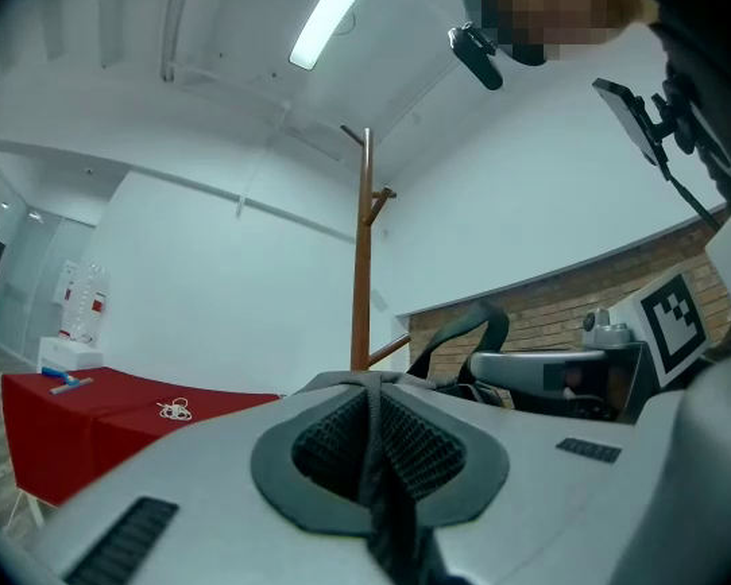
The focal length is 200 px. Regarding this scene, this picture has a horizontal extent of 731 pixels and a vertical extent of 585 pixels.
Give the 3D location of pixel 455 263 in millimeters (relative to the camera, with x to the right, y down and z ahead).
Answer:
(652, -210, 1401)

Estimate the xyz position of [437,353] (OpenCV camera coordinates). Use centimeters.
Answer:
(56.7, 48.9, 153.0)

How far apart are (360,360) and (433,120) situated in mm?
2253

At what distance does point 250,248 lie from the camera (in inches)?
55.12

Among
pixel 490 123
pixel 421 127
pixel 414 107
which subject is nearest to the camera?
pixel 490 123

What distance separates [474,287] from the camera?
1.24 m

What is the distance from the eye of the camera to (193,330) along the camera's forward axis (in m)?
1.08

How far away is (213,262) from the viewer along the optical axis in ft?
4.05

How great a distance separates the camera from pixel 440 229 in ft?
5.16

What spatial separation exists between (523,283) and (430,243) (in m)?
0.81

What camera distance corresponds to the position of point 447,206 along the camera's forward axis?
5.061 ft

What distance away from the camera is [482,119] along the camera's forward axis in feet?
4.28

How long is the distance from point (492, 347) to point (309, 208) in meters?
1.87

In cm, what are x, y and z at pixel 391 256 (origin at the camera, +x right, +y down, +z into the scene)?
(26.8, -36.6, 205.6)

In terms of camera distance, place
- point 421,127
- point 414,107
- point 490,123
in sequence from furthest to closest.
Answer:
point 421,127 > point 414,107 > point 490,123

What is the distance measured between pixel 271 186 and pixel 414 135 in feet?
4.89

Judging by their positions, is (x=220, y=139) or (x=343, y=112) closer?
(x=220, y=139)

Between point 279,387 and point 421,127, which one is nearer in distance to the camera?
point 279,387

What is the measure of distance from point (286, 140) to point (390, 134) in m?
1.07

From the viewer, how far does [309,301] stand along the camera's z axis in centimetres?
156.9

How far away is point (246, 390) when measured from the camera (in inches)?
45.99

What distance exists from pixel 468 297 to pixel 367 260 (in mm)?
1113
